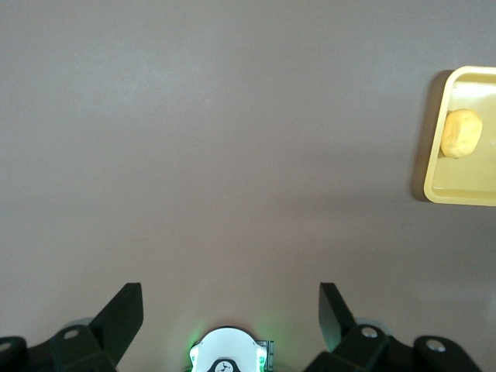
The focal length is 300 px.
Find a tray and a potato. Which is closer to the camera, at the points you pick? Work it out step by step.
Tray: at (465, 194), depth ≈ 63.0 cm
Potato: at (462, 132), depth ≈ 56.5 cm
Compare the depths: 56.5 < 63.0
Answer: potato
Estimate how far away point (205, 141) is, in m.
0.62
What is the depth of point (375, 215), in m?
0.65
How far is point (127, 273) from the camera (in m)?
0.70
